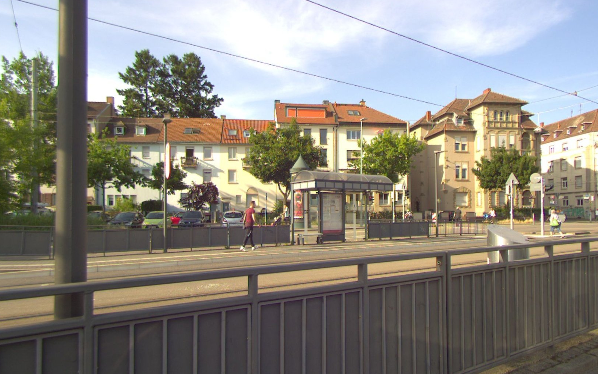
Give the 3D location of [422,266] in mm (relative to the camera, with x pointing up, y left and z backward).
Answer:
(-2017, -3279, -9586)

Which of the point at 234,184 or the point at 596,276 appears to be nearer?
the point at 596,276

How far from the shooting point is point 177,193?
47072mm

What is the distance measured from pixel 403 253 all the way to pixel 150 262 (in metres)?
7.97

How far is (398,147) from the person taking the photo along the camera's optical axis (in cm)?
3844

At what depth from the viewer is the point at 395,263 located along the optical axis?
10100mm

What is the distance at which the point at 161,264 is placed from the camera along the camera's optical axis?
32.0 ft

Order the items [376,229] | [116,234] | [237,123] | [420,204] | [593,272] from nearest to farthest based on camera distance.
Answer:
[593,272], [116,234], [376,229], [237,123], [420,204]

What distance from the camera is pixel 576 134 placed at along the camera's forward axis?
65.7 meters

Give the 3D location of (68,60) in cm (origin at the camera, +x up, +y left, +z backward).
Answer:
(45, 85, -134)

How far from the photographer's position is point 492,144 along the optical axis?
4291 centimetres

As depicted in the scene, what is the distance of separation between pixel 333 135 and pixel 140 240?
40.1 m

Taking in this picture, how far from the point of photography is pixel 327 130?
50005 mm

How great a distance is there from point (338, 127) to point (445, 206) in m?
18.8

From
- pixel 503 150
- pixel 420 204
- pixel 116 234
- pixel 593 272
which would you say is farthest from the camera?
pixel 420 204

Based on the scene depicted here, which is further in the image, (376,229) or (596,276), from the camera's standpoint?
(376,229)

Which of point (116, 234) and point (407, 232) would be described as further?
point (407, 232)

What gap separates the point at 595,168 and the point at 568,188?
5.91m

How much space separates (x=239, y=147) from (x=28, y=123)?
2813 cm

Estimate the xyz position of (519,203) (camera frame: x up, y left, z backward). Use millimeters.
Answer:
(-2281, -30831, -51212)

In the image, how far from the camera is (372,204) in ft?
158

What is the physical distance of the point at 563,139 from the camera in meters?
68.8

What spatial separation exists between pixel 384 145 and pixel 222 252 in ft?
99.4
